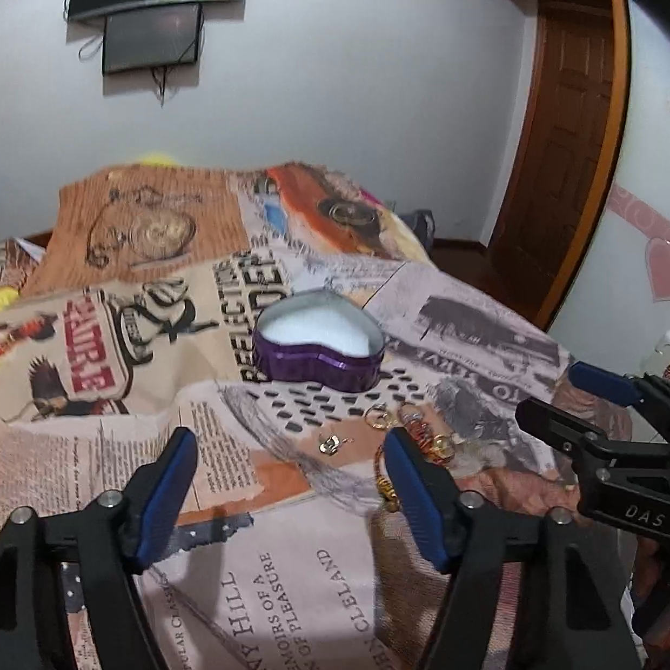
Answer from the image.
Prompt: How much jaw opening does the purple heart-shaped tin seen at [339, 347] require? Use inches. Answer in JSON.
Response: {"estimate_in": 3.9}

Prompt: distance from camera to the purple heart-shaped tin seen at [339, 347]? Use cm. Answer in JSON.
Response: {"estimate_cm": 25.0}

